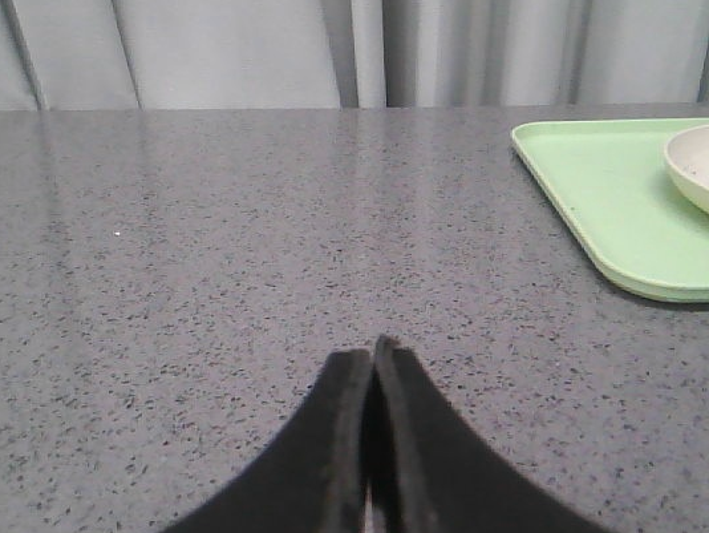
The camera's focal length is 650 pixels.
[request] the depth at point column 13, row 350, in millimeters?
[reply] 290 millimeters.
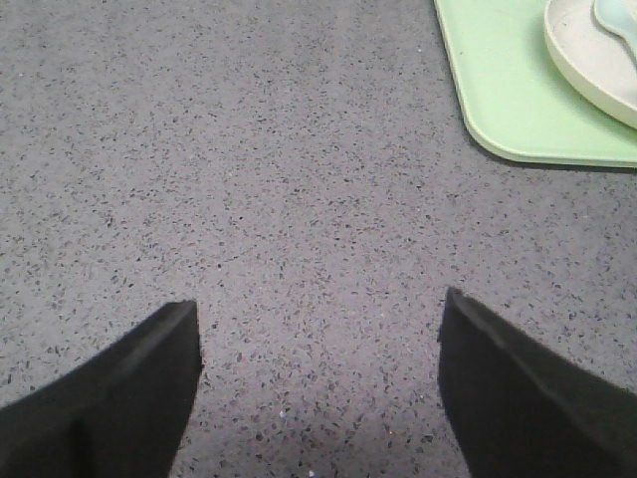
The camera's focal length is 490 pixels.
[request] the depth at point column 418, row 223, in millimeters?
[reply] 279 millimeters.
